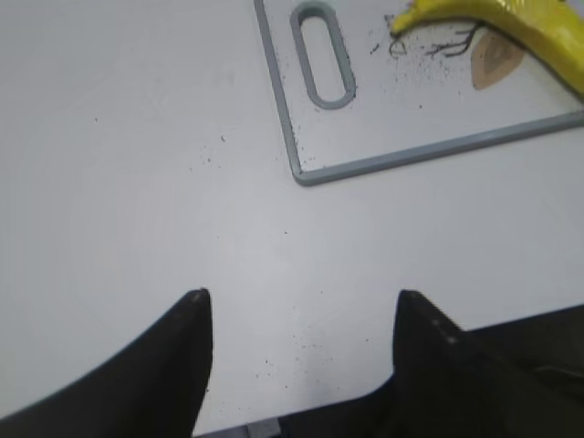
how far forward along the gripper's axis is the banana at [497, 20] relative to the finger tips
Report lengths in centimeters.
Answer: about 29.8 centimetres
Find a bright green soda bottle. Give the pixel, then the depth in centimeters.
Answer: bright green soda bottle not found
